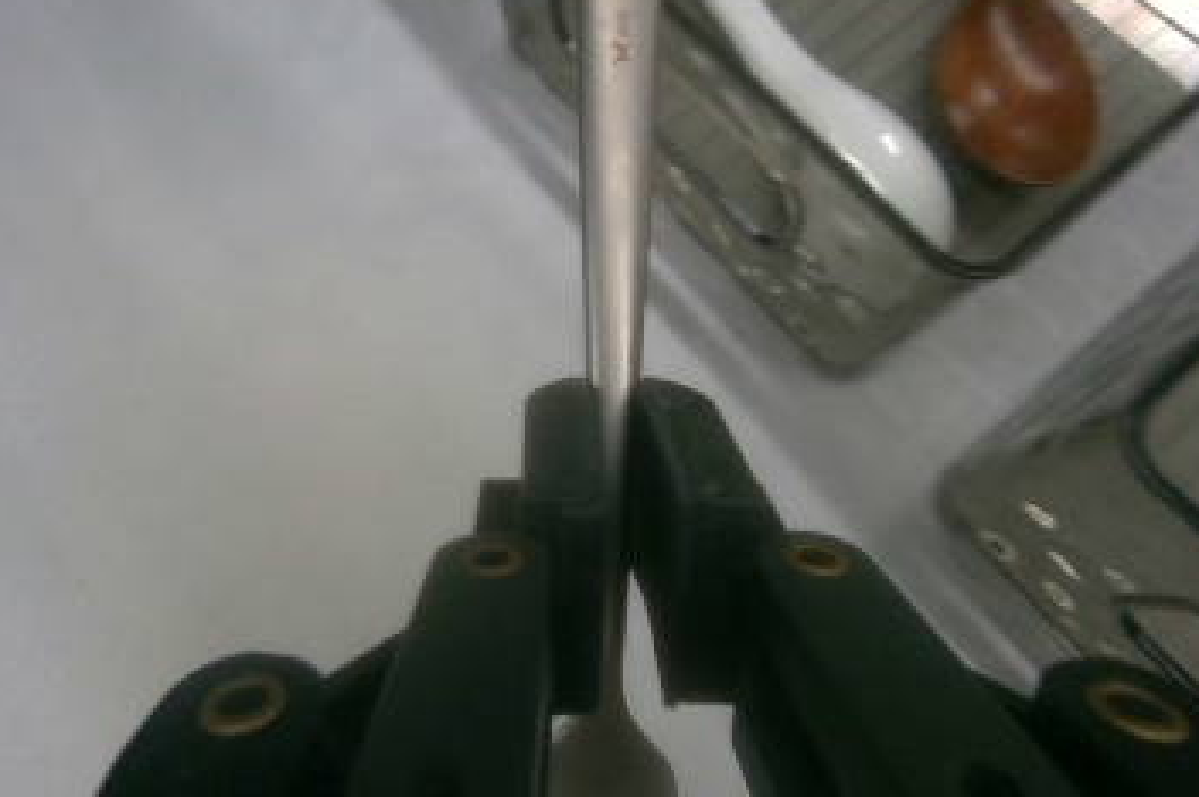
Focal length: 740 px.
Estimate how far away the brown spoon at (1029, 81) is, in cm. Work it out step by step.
True size ~ 3.9 cm
Edge pixels: (938, 81), (1091, 81)
Apparent size = 1091 - 938 = 153 px
Distance = focal length * true size / apparent size = 740 * 3.9 / 153 = 18.9 cm
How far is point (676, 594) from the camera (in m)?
0.074
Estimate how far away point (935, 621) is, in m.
0.184
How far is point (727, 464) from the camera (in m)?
0.078
